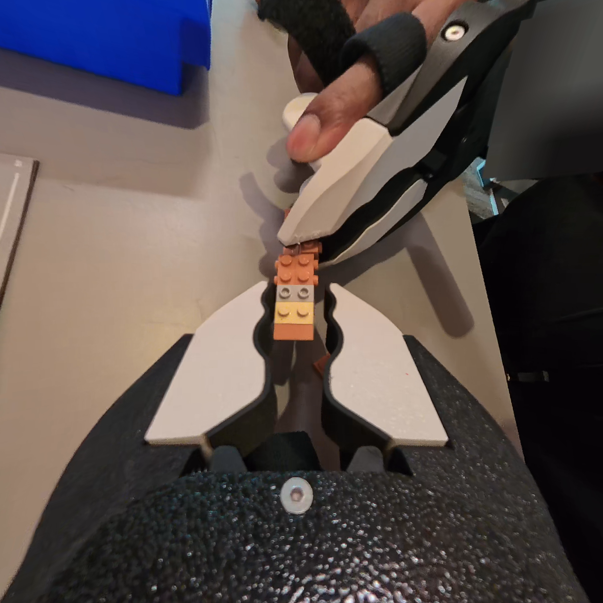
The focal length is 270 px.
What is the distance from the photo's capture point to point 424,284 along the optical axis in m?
0.224

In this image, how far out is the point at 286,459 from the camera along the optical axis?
0.136 m

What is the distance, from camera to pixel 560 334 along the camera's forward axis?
0.209 m

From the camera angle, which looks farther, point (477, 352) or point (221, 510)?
point (477, 352)

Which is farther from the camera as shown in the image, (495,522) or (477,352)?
(477,352)

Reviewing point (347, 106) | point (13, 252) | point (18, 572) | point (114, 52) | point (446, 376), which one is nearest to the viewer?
point (18, 572)

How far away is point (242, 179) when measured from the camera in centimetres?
19.8

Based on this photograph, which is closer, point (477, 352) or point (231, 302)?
point (231, 302)

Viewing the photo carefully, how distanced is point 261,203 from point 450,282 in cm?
17.0

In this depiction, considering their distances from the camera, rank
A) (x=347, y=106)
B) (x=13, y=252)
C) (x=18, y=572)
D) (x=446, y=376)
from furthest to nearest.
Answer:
(x=13, y=252) > (x=347, y=106) > (x=446, y=376) > (x=18, y=572)

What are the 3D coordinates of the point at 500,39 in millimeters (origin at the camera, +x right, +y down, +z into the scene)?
(74, -97, 105)

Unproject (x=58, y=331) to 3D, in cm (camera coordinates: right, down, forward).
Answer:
(-11.2, 1.4, 12.4)

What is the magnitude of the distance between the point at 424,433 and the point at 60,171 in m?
0.213

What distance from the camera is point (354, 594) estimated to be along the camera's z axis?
3.7 centimetres

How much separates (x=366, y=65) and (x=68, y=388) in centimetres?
17.8

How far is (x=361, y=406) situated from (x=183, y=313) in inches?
4.49

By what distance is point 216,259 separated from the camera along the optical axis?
0.167 m

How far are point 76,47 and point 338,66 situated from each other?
172 millimetres

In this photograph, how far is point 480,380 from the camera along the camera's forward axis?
0.205 m

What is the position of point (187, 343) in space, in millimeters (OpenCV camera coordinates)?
(-37, 14, 87)

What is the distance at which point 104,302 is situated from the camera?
0.445 ft

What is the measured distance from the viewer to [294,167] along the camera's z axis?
0.222 metres

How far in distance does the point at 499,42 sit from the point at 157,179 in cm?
18.0
